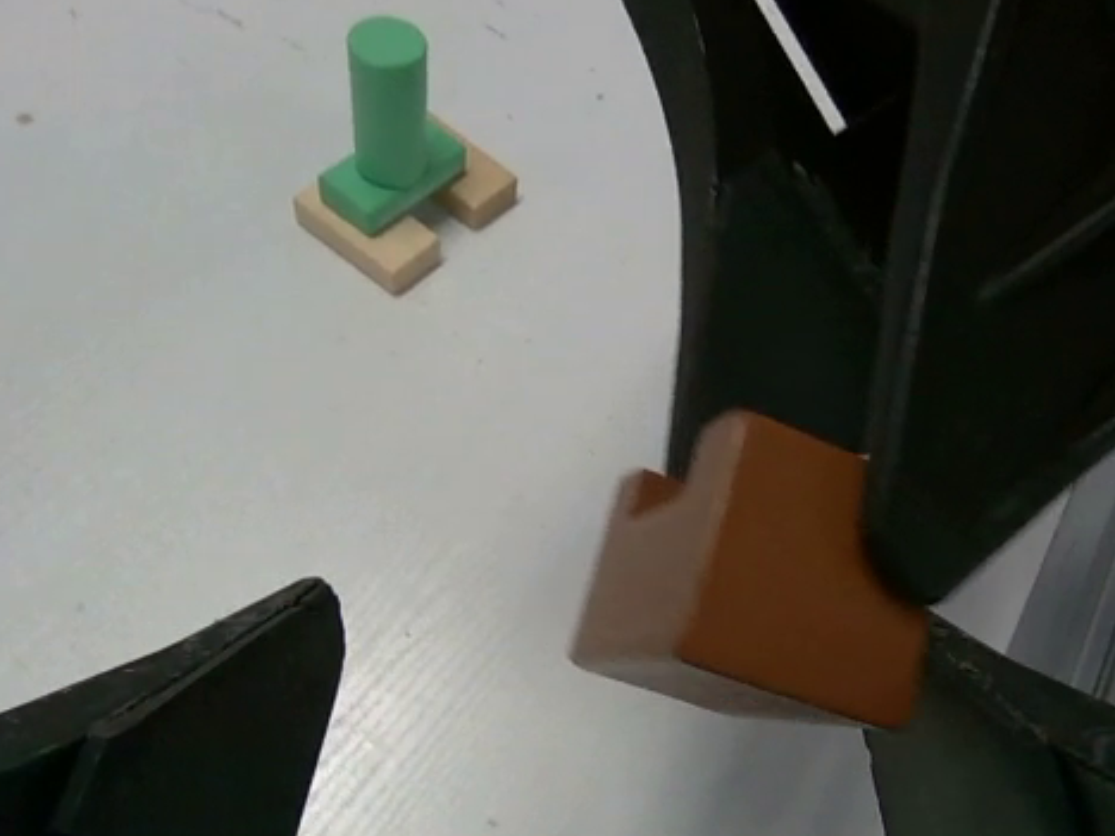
**Question:** Between the claim that the dark brown block at (x=742, y=603) is further left than the tan block at (x=482, y=194) and the claim that the tan block at (x=482, y=194) is further left than the dark brown block at (x=742, y=603), which is correct, the second claim or the first claim?
**Answer:** The second claim.

**Question:** Would it be wrong to deny that the tan block at (x=482, y=194) is to the right of the dark brown block at (x=742, y=603), from the camera's perspective?
**Answer:** No.

**Question:** After rotating the image 180 degrees, would the dark brown block at (x=742, y=603) be shown higher than the mint green cylinder at (x=387, y=48)?
**Answer:** Yes.

